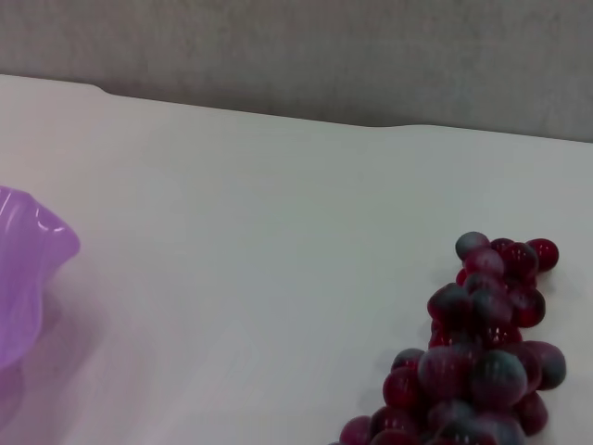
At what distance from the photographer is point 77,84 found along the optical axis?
66.7cm

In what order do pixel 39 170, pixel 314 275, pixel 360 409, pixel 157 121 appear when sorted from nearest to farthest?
pixel 360 409 → pixel 314 275 → pixel 39 170 → pixel 157 121

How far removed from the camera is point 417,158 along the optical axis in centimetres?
48.7

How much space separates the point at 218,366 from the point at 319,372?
1.98 inches

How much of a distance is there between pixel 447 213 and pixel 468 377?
0.674 ft

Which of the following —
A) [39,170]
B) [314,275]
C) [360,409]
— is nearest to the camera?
[360,409]

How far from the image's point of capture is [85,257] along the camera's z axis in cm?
36.4

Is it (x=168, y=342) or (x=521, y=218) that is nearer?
(x=168, y=342)

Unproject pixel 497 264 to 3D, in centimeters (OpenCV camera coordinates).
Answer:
(10.4, 2.2, 30.1)

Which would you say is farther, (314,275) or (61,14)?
(61,14)

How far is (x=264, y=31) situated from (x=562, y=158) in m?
0.30

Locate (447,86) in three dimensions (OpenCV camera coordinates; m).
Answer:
(0.134, -0.127, 0.521)

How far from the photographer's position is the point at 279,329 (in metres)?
0.30

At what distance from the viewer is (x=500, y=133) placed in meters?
0.53

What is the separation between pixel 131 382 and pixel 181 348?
30 millimetres

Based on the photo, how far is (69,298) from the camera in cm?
32.9

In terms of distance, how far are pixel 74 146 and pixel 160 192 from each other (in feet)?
0.44

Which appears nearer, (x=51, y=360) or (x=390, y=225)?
(x=51, y=360)

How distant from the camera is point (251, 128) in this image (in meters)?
0.55

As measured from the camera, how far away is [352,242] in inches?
14.83

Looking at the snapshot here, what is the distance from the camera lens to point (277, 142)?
0.52 metres

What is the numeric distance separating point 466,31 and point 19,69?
55.9 cm

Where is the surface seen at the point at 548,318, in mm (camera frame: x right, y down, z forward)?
(135, 52, 310)
